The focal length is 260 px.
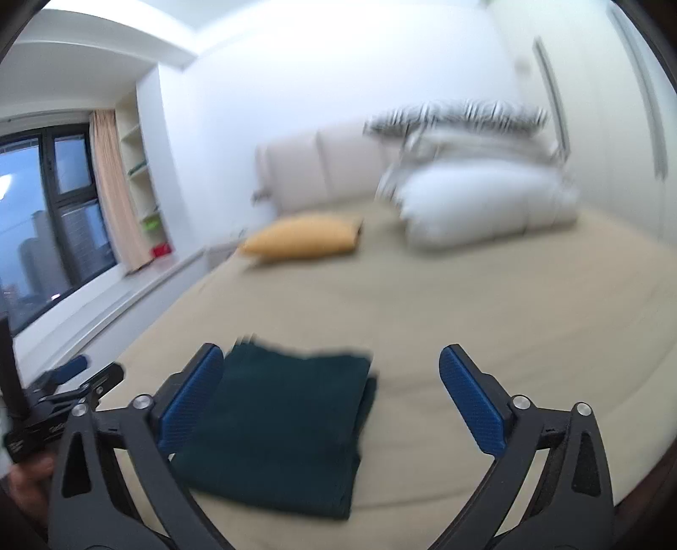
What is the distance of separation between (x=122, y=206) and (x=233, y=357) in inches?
103.36

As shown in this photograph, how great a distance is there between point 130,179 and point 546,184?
10.551ft

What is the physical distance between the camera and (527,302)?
1.340ft

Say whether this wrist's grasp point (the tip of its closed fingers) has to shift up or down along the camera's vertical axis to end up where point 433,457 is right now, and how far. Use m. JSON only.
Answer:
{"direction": "down", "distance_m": 0.167}

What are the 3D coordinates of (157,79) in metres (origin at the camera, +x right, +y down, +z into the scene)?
(-1.579, -1.760, 1.507)

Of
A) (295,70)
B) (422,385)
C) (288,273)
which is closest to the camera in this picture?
(422,385)

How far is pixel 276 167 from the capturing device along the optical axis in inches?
81.19

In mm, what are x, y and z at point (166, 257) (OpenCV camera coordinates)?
(-1639, -137, 2268)

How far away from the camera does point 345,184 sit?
1929 mm

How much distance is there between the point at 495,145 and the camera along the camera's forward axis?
1.867 feet

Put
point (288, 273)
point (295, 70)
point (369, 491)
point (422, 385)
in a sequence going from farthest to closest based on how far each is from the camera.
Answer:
point (295, 70)
point (288, 273)
point (422, 385)
point (369, 491)

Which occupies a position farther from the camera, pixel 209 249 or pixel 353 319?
pixel 209 249

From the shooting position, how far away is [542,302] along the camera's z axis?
1.285 ft

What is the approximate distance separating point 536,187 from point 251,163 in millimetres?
2187

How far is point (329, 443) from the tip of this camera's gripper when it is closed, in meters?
0.19

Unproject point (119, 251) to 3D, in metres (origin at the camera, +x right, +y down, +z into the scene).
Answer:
(-2.149, -0.204, 2.045)

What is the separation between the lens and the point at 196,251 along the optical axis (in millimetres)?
2044

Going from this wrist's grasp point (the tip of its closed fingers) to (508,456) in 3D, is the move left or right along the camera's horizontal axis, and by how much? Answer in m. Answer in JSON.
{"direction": "right", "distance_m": 0.046}

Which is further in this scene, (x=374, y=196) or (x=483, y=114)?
(x=374, y=196)

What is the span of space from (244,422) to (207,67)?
284.0cm

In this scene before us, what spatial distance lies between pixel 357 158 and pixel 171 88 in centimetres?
189.1

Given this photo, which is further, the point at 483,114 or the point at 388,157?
the point at 388,157

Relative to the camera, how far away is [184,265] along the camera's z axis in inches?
71.60

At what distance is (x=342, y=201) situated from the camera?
1.99 meters

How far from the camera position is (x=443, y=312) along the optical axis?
1.534 feet

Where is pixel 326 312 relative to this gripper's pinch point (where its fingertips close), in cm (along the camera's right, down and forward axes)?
(-0.7, 5.3, 44.3)

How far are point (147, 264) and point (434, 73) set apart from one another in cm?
318.7
